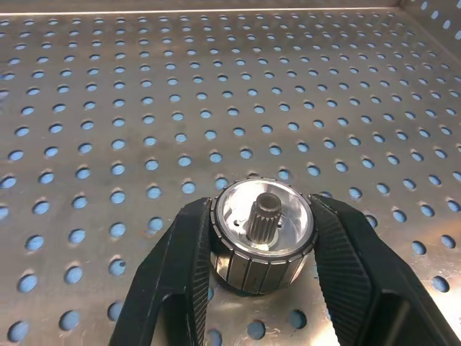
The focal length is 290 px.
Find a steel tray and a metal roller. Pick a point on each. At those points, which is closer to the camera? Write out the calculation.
Steel tray: at (215, 93), depth ≈ 18.5 cm
Metal roller: at (264, 217), depth ≈ 8.6 cm
Comparison: 8.6 < 18.5
Closer: metal roller
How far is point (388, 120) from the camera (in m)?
0.183
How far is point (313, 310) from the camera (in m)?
0.109
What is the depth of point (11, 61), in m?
0.190
